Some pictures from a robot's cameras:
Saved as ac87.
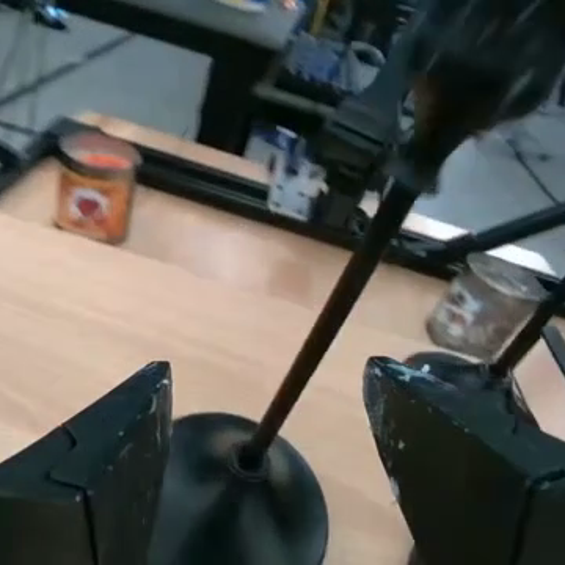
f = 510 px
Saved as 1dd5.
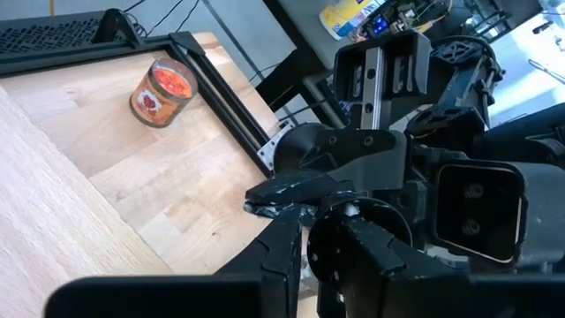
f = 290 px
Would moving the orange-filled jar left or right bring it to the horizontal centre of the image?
right

